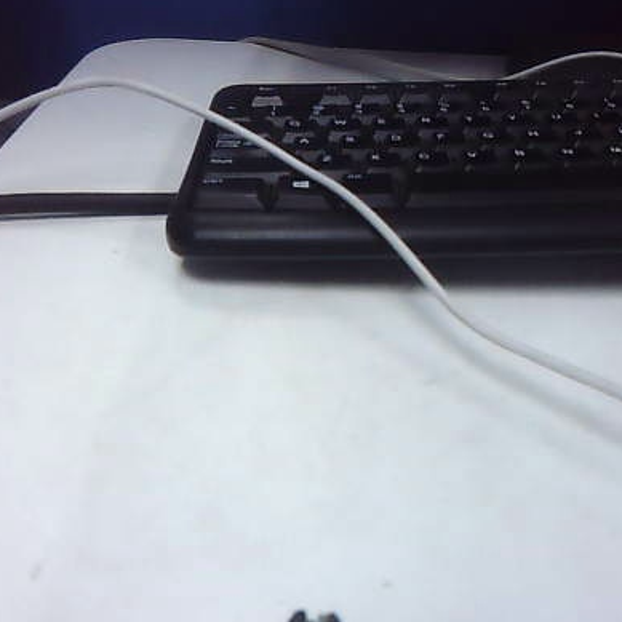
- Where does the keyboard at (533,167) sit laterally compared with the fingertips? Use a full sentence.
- The left-right offset of the keyboard at (533,167) with respect to the end effector is 6 centimetres right.
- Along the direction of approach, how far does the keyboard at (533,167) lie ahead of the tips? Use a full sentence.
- Projected onto the approach axis, the distance from the fingertips to the keyboard at (533,167) comes to 20 centimetres.
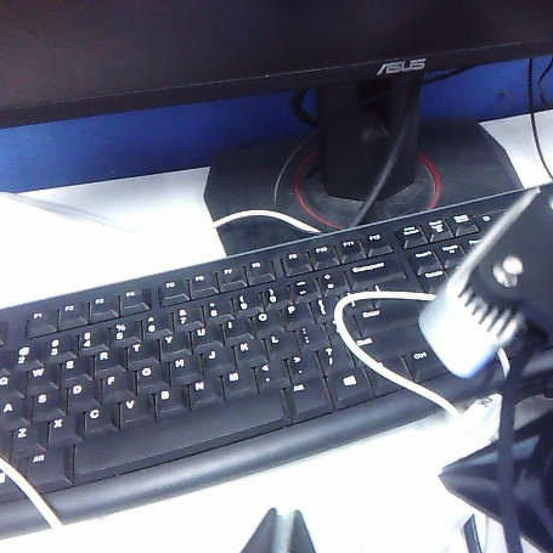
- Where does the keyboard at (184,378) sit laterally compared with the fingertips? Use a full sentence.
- The left-right offset of the keyboard at (184,378) with respect to the end effector is 8 centimetres left.
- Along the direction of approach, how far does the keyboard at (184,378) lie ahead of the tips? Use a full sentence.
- Projected onto the approach axis, the distance from the fingertips to the keyboard at (184,378) comes to 19 centimetres.
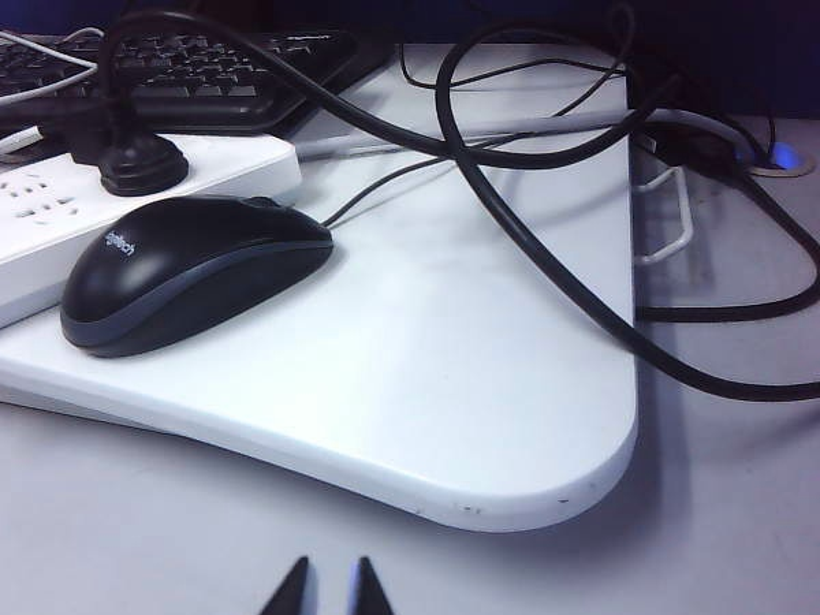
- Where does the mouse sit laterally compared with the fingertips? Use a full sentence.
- The left-right offset of the mouse with respect to the end effector is 7 centimetres left.
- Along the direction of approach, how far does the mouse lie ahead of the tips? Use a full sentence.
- Projected onto the approach axis, the distance from the fingertips to the mouse comes to 14 centimetres.
